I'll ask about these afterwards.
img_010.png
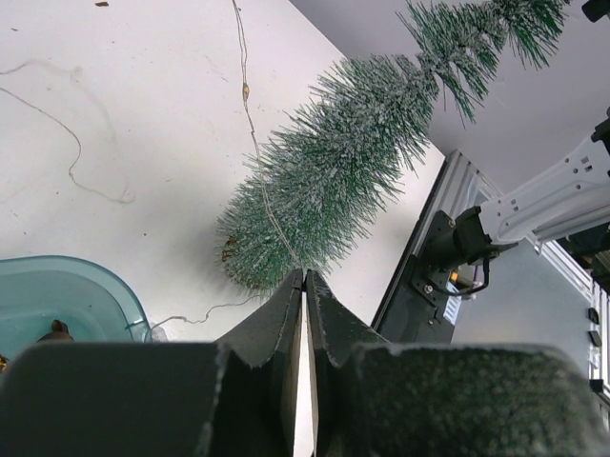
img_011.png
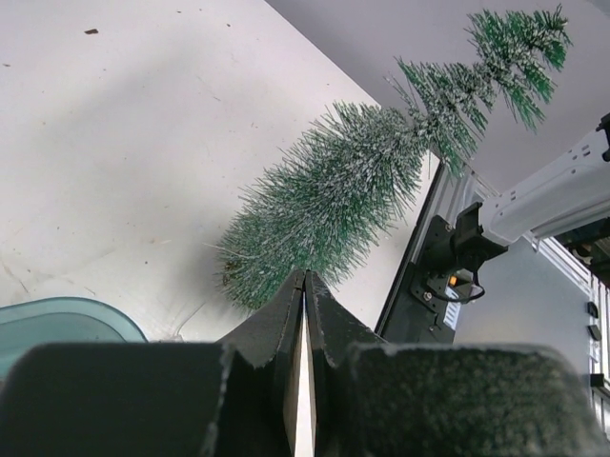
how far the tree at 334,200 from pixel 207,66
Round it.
46 cm
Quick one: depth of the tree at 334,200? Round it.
28 cm
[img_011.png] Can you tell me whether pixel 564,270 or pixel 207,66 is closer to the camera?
Pixel 207,66
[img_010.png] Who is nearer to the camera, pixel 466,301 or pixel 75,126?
Pixel 75,126
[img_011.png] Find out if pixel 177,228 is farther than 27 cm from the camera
Yes
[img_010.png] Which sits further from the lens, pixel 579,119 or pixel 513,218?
Pixel 579,119
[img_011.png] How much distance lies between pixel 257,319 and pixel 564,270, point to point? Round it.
106 cm
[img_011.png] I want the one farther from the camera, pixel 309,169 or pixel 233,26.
Pixel 233,26
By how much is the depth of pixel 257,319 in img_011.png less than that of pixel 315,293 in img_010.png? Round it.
2 cm
